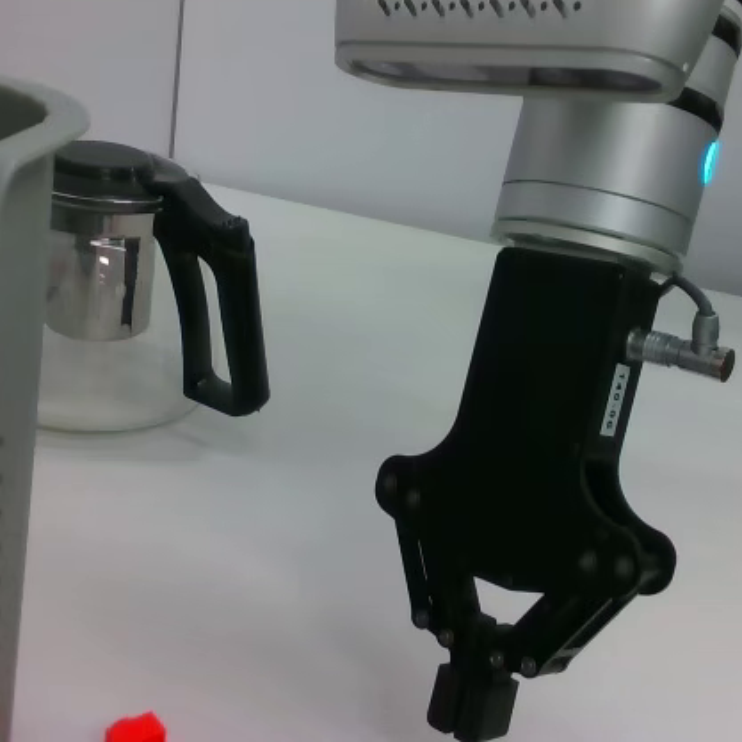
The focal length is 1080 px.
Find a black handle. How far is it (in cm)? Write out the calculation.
Position in the image: (196, 230)
Edges: (193, 179), (237, 415)
Span in pixels = √((237 − 193)² + (415 − 179)²) = 240 px
Physical span ≈ 11.1 cm
Depth = focal length × physical span ÷ span in pixels = 1080 × 11.1 ÷ 240 = 50.0 cm
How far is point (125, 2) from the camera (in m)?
0.862
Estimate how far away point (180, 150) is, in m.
0.930
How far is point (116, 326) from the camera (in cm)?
51.1
